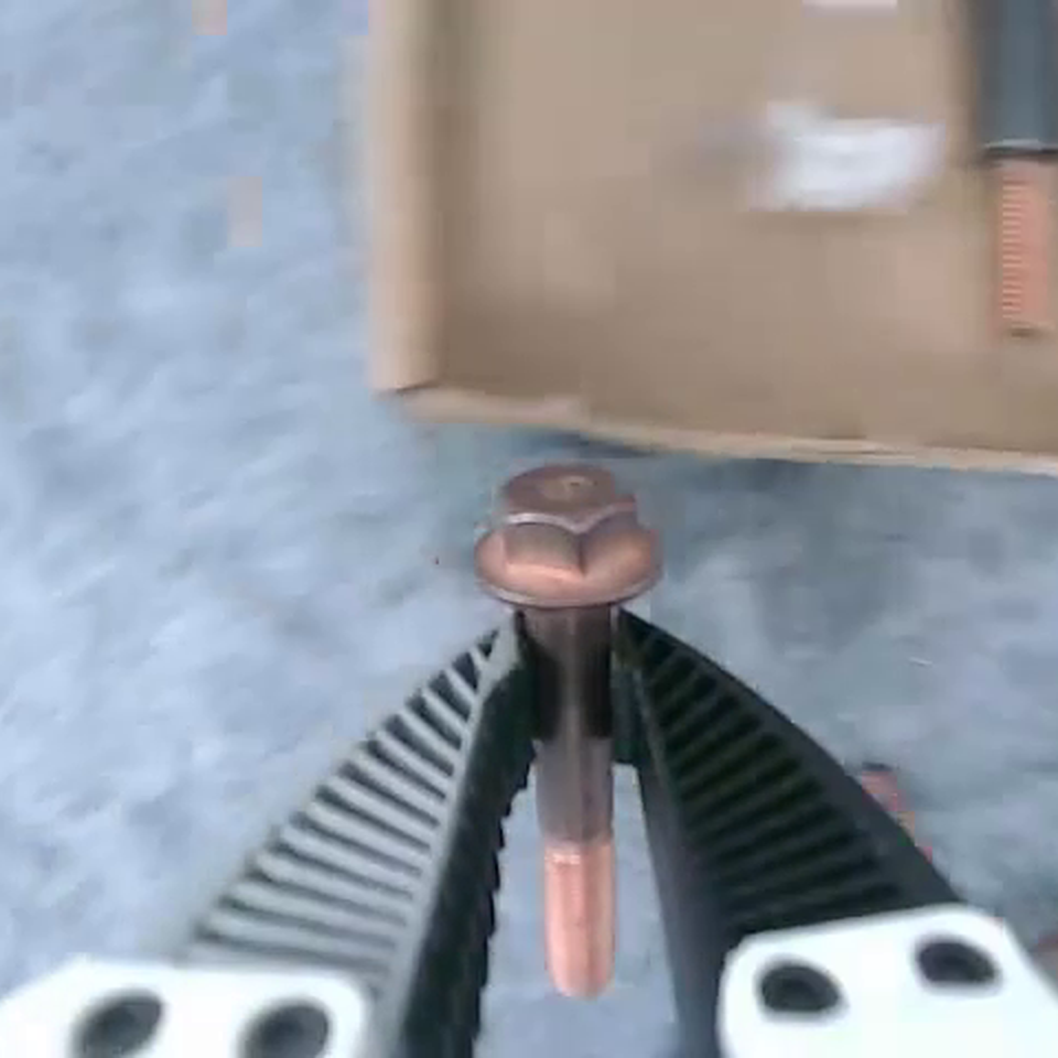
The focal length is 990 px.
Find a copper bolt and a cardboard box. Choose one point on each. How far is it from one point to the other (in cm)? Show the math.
Copper bolt: pixel (1019, 177), depth ≈ 18.9 cm
Cardboard box: pixel (585, 270), depth ≈ 19.3 cm
Offset in the image plane ≈ 8.4 cm
Depth offset = 19.3 − 18.9 = 0.4 cm
Total distance = √(offset in the image plane² + depth offset²) = √(8.4² + 0.4²) = 8.4 cm
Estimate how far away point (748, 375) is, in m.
0.192
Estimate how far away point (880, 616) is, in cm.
18.7
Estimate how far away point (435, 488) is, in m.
0.190
